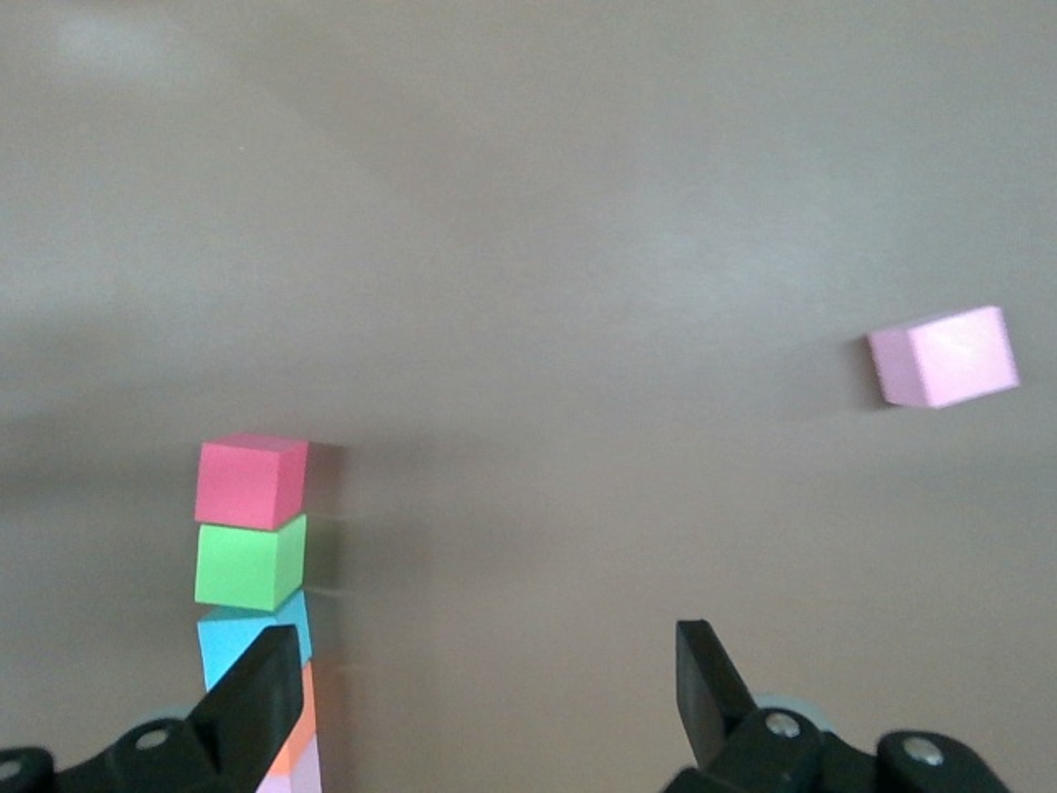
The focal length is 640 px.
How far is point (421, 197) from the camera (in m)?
0.508
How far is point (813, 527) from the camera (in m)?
0.519
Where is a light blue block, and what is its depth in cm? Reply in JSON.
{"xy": [228, 628], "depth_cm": 47.7}
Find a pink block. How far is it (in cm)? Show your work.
Location: (937, 362)
Edge pixels: (933, 318), (954, 401)
Size in the image = √((954 - 933)² + (401 - 318)²) = 86 px
Real size ≈ 6.1 cm
Distance = focal length × real size / size in the image = 640 × 6.1 / 86 = 45.4 cm
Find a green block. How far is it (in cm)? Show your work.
Location: (251, 569)
Edge pixels: (199, 556), (302, 563)
Size in the image = √((302 - 199)² + (563 - 556)²) = 103 px
Real size ≈ 7.8 cm
Distance = focal length × real size / size in the image = 640 × 7.8 / 103 = 48.5 cm
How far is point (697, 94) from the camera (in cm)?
49.7
